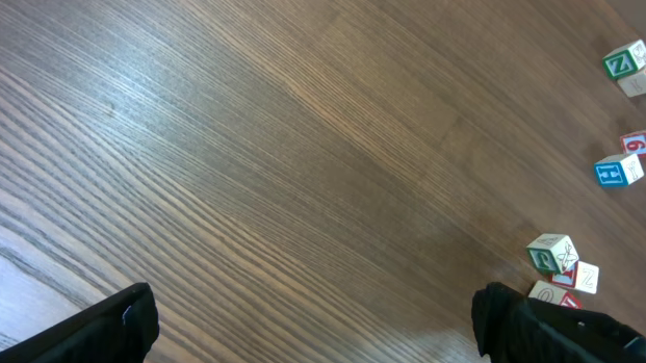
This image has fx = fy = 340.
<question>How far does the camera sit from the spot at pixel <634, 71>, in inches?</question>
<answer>16.4 inches.</answer>
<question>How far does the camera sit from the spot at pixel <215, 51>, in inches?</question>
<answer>11.4 inches.</answer>
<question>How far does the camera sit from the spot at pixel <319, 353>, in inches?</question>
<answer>11.6 inches.</answer>
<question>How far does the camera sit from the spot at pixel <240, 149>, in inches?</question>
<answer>11.4 inches.</answer>
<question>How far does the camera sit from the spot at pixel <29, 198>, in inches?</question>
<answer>9.5 inches.</answer>
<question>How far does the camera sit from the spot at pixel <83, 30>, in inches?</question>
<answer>10.3 inches.</answer>
